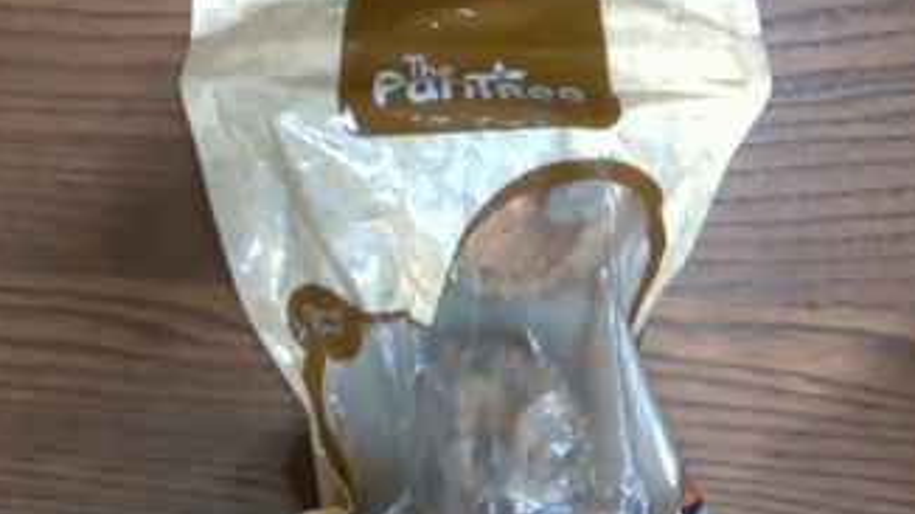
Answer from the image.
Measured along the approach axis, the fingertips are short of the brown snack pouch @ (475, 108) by 14 cm.
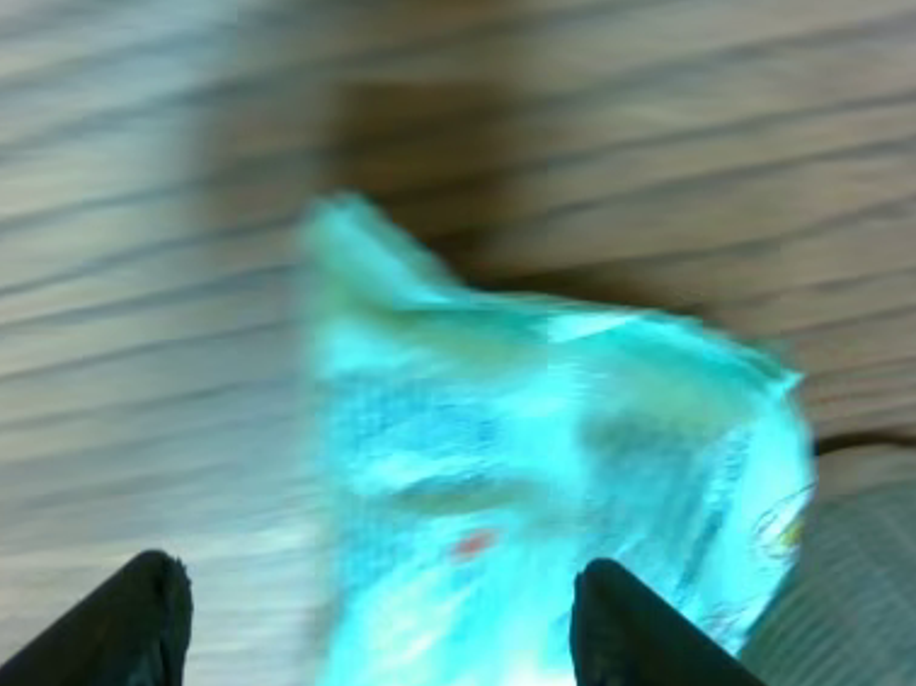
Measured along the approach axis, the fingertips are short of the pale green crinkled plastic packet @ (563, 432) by 2 cm.
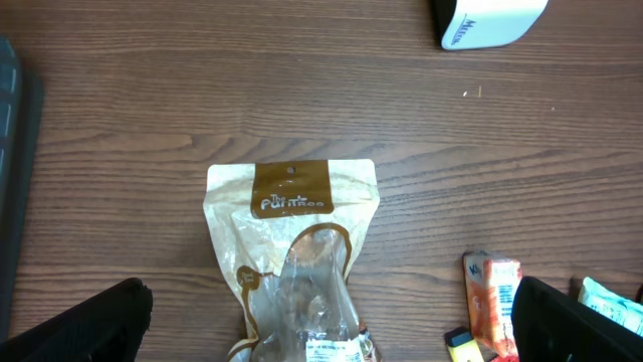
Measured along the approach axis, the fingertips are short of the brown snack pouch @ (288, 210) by 16 cm.
